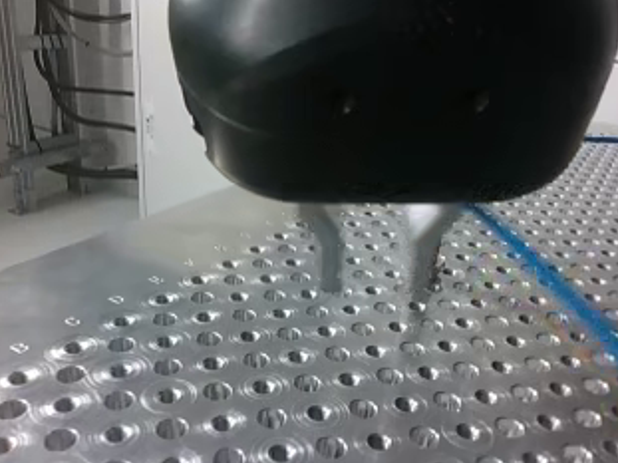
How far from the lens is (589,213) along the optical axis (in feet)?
1.22

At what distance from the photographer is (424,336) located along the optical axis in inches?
8.80

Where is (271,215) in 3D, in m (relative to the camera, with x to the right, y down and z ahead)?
(-0.020, -0.008, 0.319)

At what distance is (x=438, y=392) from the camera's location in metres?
0.19

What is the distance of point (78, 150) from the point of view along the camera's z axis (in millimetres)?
1991

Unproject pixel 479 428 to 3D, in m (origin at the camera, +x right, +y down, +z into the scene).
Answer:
(0.052, 0.059, 0.180)

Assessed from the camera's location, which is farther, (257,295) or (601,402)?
(257,295)

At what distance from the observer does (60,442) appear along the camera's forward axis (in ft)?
0.53

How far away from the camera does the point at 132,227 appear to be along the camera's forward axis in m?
0.29

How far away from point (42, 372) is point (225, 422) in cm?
6.0

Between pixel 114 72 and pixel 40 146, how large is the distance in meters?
0.32

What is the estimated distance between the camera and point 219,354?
0.20m

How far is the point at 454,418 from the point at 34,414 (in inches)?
4.79

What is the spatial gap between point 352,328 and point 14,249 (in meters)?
1.68

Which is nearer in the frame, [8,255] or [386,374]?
[386,374]

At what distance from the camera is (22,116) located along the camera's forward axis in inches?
71.68

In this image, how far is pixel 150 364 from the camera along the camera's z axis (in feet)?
0.64

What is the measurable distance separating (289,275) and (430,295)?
0.06m

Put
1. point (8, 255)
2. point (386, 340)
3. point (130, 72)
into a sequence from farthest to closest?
point (130, 72), point (8, 255), point (386, 340)

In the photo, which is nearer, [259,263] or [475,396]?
[475,396]

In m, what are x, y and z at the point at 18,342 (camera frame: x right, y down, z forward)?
(-0.094, 0.036, 0.198)

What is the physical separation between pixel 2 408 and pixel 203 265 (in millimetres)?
104

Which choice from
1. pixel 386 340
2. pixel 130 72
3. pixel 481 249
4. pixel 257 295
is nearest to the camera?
pixel 386 340
